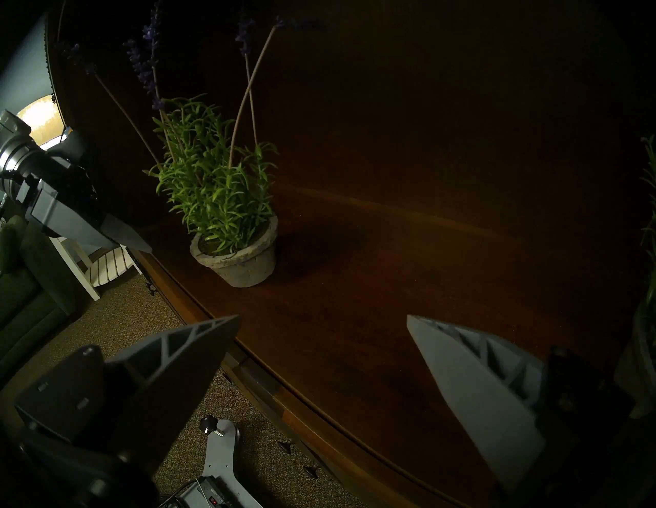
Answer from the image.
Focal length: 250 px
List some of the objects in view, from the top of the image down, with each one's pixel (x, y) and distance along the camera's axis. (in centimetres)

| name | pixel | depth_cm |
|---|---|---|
| potted lavender plant | [219, 187] | 20.8 |
| white side table | [112, 264] | 171.9 |

